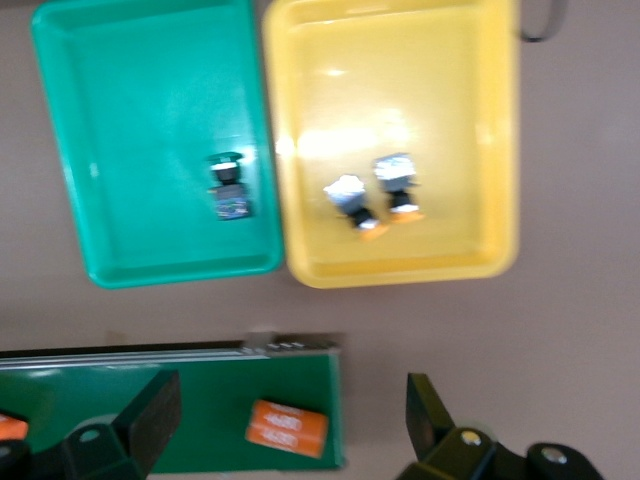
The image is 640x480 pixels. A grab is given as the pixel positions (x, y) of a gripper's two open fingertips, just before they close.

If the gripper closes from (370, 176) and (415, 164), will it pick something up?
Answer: Yes

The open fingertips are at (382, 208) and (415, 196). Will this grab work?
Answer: Yes

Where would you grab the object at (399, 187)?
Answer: [[374, 194], [418, 182]]

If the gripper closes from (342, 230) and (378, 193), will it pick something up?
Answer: Yes

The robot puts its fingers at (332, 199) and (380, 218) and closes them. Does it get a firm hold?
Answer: No

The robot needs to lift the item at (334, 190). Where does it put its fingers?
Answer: [[338, 221], [375, 196]]

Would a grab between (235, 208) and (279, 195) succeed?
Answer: No

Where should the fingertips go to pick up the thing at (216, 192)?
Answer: [[209, 195], [254, 184]]

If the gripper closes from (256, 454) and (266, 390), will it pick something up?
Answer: Yes

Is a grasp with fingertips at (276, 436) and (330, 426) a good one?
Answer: No

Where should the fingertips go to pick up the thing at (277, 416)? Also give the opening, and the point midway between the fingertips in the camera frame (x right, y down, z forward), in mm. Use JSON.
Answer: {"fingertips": [[286, 452], [301, 405]], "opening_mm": 65, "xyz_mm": [-34, 222, 456]}

